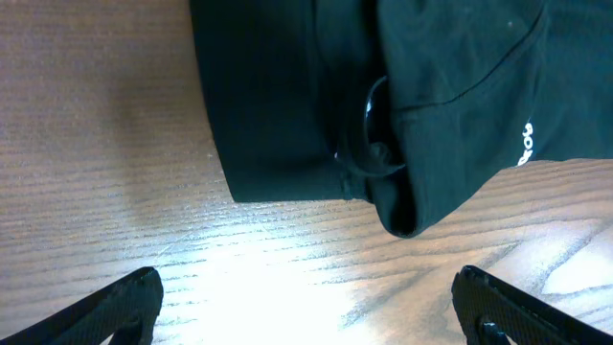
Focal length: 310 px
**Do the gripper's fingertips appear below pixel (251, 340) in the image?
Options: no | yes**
no

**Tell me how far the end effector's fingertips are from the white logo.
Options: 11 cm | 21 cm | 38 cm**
21 cm

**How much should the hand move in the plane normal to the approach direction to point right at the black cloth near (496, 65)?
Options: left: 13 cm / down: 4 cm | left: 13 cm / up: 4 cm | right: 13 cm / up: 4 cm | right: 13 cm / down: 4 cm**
right: 13 cm / up: 4 cm

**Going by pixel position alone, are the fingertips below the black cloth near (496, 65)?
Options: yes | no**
yes

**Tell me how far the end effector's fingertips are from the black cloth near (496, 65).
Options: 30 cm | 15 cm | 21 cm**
21 cm

